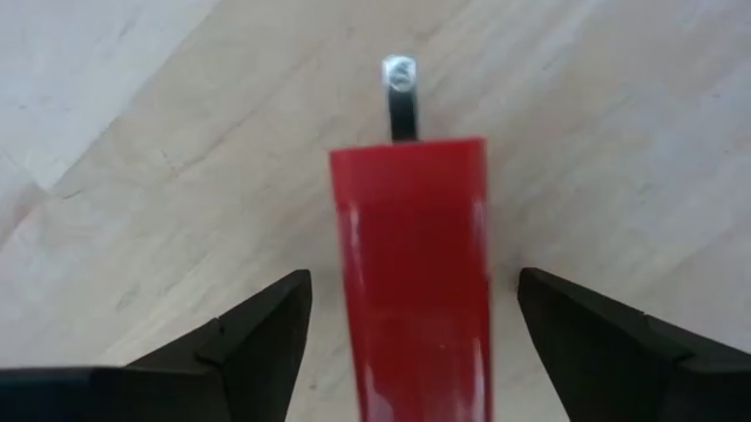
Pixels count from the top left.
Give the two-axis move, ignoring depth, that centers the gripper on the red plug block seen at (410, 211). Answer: 0.2 cm left and 2.1 cm up
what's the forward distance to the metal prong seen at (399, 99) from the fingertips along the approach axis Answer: 1.4 cm
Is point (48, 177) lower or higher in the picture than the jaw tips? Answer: higher
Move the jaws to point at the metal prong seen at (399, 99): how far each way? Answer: 0.4 cm left and 4.9 cm up
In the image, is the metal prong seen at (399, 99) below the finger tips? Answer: no
